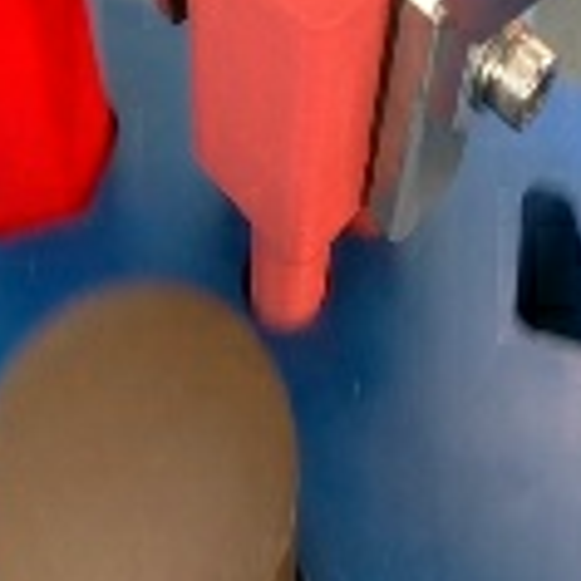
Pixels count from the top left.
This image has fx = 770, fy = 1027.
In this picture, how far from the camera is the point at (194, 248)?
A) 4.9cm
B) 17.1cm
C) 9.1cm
B
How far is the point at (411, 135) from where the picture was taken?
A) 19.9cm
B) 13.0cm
B
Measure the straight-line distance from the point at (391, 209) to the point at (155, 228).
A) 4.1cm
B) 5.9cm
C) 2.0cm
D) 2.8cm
B
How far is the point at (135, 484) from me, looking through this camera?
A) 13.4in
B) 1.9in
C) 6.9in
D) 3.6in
D
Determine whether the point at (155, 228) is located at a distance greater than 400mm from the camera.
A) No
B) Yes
A
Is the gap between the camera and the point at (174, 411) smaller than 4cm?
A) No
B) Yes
A
